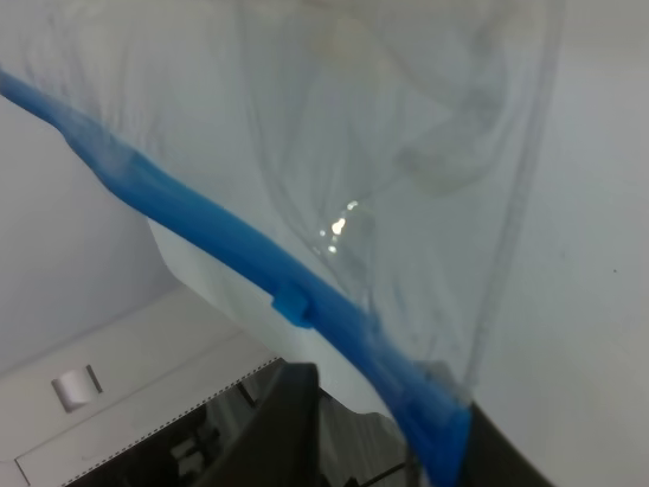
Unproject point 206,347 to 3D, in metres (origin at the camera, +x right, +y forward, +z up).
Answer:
(-0.209, 1.277, -0.185)

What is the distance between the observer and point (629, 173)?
20.1 cm

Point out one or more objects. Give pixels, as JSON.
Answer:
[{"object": "clear bag", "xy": [398, 97]}, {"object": "blue strip", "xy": [219, 238]}]

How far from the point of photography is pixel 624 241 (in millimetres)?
213

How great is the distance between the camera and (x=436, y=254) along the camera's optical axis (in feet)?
1.039

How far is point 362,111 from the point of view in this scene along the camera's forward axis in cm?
31.7

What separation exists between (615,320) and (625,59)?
86 mm

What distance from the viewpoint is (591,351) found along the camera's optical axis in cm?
24.7

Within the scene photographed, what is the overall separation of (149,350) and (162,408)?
0.138 metres

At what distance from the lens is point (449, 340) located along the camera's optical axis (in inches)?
12.90

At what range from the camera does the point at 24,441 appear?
1.182 metres

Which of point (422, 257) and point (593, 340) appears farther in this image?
point (422, 257)

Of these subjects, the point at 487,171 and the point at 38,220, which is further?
the point at 38,220

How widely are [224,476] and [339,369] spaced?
0.433 m

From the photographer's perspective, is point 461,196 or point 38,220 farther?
point 38,220

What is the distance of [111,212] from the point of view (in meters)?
0.890

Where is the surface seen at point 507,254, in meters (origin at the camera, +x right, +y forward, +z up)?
(0.070, 0.274, -0.004)

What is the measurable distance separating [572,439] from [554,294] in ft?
0.212
